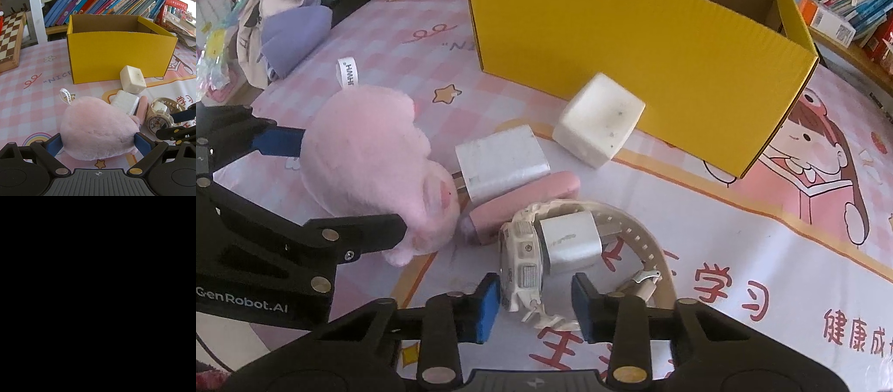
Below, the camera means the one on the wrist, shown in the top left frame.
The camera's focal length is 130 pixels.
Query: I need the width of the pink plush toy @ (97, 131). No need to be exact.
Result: 3in.
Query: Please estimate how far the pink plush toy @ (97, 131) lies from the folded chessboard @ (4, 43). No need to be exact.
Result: 17in.
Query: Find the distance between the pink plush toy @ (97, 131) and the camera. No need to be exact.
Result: 5in.
